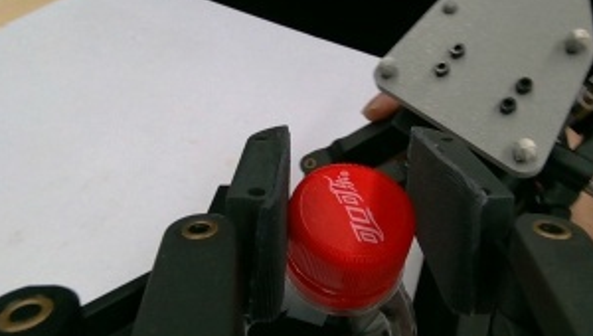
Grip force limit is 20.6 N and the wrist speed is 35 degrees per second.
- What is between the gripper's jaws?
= A bottle's red cap is between the gripper's jaws.
- Checking: how far is the spot at column 522, row 147 from my camera right now, in cm?
= 11.3
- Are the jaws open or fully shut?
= Partly open
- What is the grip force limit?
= 20.6 N
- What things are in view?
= A clear bottle with a red cap, black gripper jaws, a grey metal plate with screws, a white surface and part of a hand are in view.
- What margin of depth does the spot at column 344, row 115 have over the red cap located at column 350, row 232, in cm?
= 35.8
- I'm trying to tell which is farther from the camera, the spot at column 333, row 200 or the spot at column 362, row 147.
= spot at column 362, row 147
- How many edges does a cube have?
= Twelve edges
